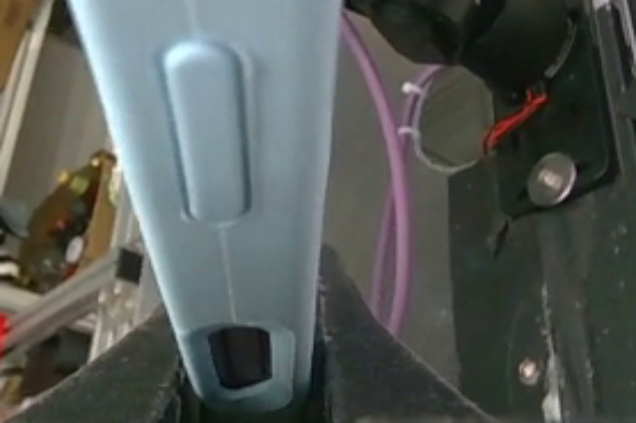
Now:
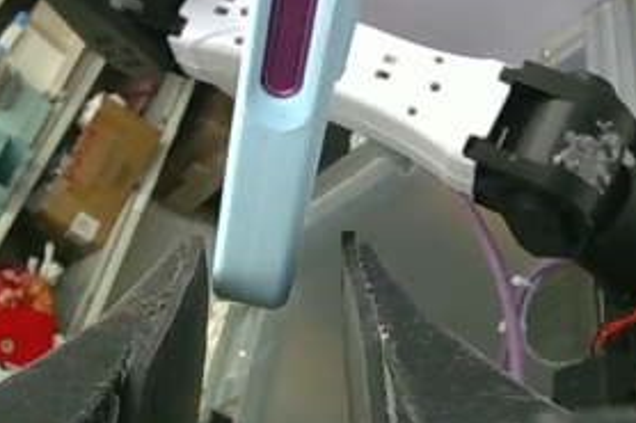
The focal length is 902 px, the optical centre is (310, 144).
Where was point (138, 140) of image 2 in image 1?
out of view
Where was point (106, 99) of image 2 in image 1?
out of view
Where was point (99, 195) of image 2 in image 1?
out of view
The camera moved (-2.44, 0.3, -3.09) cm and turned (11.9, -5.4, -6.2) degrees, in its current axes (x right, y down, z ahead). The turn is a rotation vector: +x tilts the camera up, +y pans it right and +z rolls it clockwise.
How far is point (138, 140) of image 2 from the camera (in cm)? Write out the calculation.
In image 1: out of view, so can't triangulate
Depth by eye ≈ 251.5 cm
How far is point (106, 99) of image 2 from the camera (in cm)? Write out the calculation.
In image 1: out of view, so can't triangulate
Depth by eye ≈ 249.7 cm
